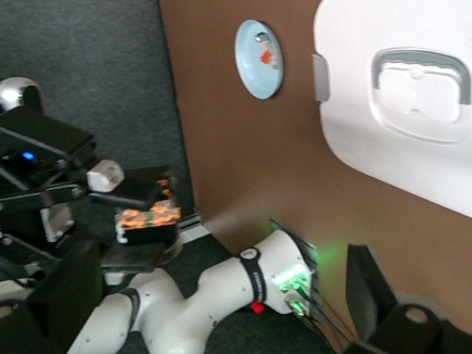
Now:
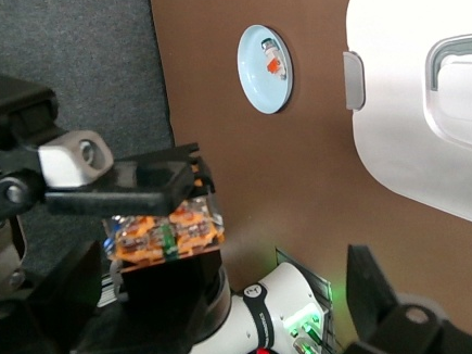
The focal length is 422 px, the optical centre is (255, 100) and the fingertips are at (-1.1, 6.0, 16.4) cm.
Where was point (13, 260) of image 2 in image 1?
[68, 213]
